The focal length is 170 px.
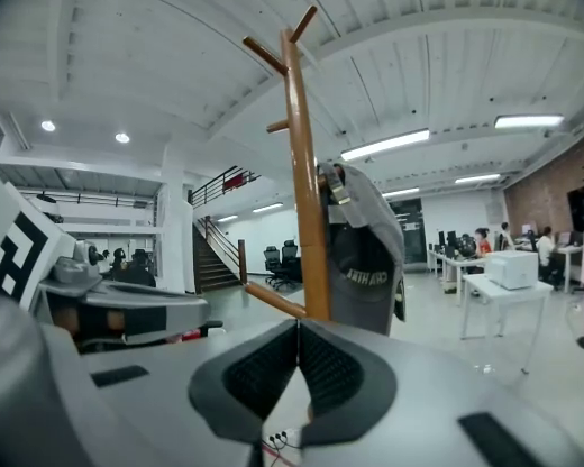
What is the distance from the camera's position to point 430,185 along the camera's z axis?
3.52 meters

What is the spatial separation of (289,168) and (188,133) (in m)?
2.02

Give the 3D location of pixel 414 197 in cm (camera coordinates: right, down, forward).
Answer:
(356.3, -106.3, 419.1)

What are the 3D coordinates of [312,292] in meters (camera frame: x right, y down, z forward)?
(0.024, 0.068, 0.188)

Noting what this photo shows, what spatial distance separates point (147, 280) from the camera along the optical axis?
912 mm

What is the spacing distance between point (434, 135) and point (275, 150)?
103.30 inches

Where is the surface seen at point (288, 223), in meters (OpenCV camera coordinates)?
(-0.112, -0.268, 4.765)

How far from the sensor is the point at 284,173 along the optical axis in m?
3.28

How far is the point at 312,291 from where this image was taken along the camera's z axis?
0.19 metres

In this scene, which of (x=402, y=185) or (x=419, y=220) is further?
(x=419, y=220)

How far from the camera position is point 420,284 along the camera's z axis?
10.901ft

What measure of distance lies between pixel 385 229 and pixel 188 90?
216.2 cm

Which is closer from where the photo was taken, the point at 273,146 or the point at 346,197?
the point at 346,197

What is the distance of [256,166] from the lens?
2724 mm

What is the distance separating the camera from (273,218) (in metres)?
4.96

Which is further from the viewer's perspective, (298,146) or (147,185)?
(147,185)

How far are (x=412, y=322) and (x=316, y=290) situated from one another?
107.18 inches

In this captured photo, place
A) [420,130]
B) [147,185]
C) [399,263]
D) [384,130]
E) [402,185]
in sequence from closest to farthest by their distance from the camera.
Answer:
[399,263] < [147,185] < [420,130] < [384,130] < [402,185]

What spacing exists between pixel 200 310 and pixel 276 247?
477.1 centimetres

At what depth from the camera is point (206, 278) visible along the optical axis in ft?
13.84

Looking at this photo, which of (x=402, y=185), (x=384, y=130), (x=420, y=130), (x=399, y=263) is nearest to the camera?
(x=399, y=263)

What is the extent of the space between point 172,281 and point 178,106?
1.92 m

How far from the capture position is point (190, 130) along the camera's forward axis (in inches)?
68.74
